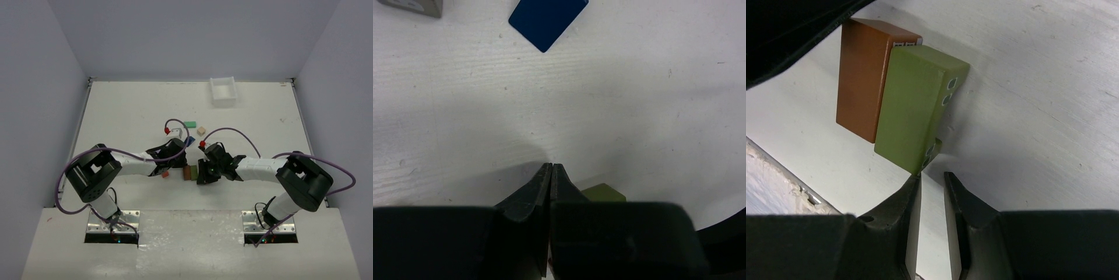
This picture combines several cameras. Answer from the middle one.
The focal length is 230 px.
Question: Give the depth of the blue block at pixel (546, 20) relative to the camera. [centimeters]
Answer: 13.4 centimeters

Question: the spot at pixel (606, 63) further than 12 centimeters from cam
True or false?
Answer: true

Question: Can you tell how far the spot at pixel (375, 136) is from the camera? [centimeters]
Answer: 12.3 centimeters

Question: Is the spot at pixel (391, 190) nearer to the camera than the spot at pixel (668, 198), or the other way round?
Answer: the spot at pixel (668, 198)

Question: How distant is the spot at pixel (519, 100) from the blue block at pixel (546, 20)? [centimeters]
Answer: 5.1 centimeters

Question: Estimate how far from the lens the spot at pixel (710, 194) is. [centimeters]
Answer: 23.8 centimeters

